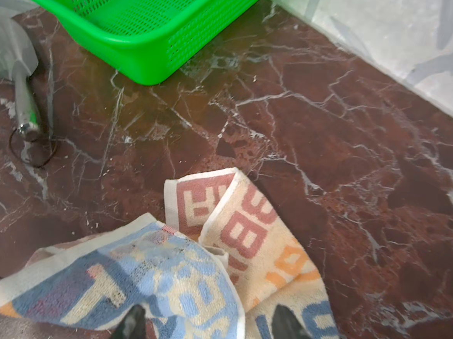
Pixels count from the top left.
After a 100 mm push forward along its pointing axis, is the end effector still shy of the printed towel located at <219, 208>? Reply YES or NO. YES
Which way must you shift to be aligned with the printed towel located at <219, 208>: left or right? right
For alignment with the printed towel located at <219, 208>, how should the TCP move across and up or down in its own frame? 18 mm to the right / 76 mm down
